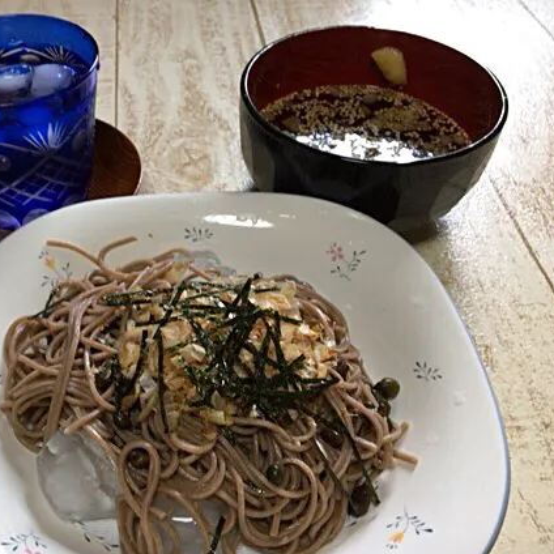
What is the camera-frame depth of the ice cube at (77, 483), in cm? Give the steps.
Opposite edges: (78, 432), (78, 523)
Physical size across the line of sight ~ 3.4 cm
Size in pixels = 523 - 432 = 91 px
Focal length ~ 710 px
Depth = focal length * physical size / size in pixels = 710 * 3.4 / 91 = 26.5 cm
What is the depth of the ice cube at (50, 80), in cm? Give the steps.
Opposite edges: (31, 79), (74, 79)
Physical size across the line of sight ~ 2.1 cm
Size in pixels = 74 - 31 = 43 px
Depth = focal length * physical size / size in pixels = 710 * 2.1 / 43 = 34.7 cm
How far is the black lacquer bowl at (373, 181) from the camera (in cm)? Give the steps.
Opposite edges: (240, 116), (507, 116)
Physical size across the line of sight ~ 13.4 cm
Size in pixels = 507 - 240 = 267 px
Depth = focal length * physical size / size in pixels = 710 * 13.4 / 267 = 35.6 cm
